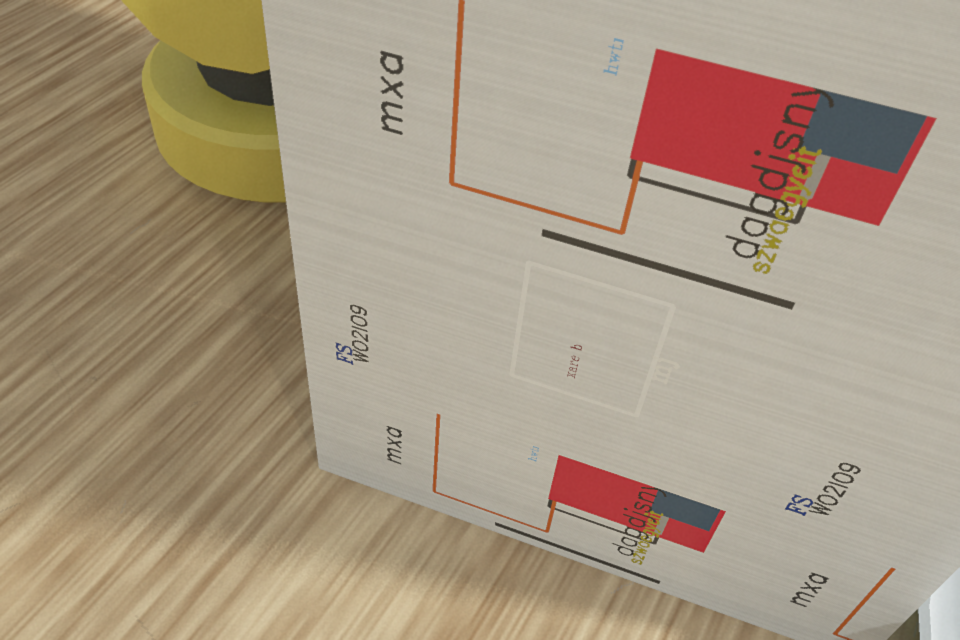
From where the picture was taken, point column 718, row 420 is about 21.1cm away.
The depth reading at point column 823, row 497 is 21.7cm.
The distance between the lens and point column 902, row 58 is 13.8cm.
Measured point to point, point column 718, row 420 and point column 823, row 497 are 3.4cm apart.
